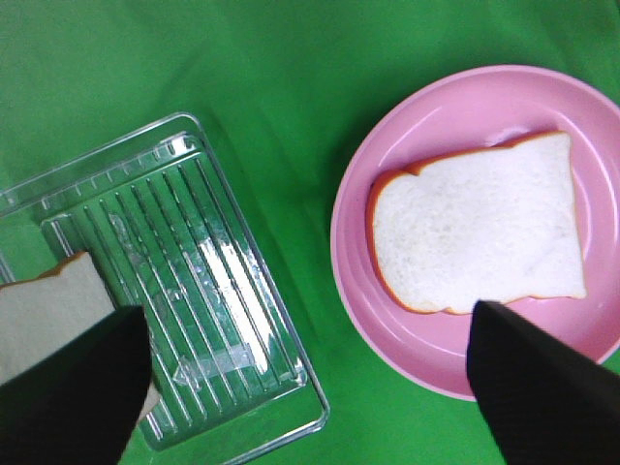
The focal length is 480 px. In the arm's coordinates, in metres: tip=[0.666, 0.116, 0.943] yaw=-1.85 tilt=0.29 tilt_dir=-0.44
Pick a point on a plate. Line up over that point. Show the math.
Plate: pixel (480, 107)
Where the gripper would land: (288, 235)
Gap right in the image ≈ 0.123 m
Gap up in the image ≈ 0.087 m
Image right, in the arm's axes = (cos(yaw), sin(yaw)) = (cos(-1.85), sin(-1.85)) = (-0.276, -0.961)
Image up, in the arm's axes = (-sin(yaw), cos(yaw)) = (0.961, -0.276)
Move = gap right * image right + gap up * image up = 0.123 * (-0.276, -0.961) + 0.087 * (0.961, -0.276) = (0.050, -0.142) m
New position = tip + move = (0.666, 0.116) + (0.050, -0.142) = (0.716, -0.026) m
Distance to move = sqrt(0.050^2 + (-0.142)^2) = 0.151 m
Already lined up (within 0.02 m)? 0.151 >= 0.02, so no
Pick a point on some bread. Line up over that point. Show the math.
Bread: pixel (468, 227)
Where the gripper would land: (288, 235)
Gap right in the image ≈ 0.113 m
Gap up in the image ≈ 0.011 m
Image right, in the arm's axes = (cos(yaw), sin(yaw)) = (cos(-1.85), sin(-1.85)) = (-0.276, -0.961)
Image up, in the arm's axes = (-sin(yaw), cos(yaw)) = (0.961, -0.276)
Move = gap right * image right + gap up * image up = 0.113 * (-0.276, -0.961) + 0.011 * (0.961, -0.276) = (-0.021, -0.112) m
New position = tip + move = (0.666, 0.116) + (-0.021, -0.112) = (0.645, 0.004) m
Distance to move = sqrt((-0.021)^2 + (-0.112)^2) = 0.114 m
Already lined up (within 0.02 m)? 0.114 >= 0.02, so no
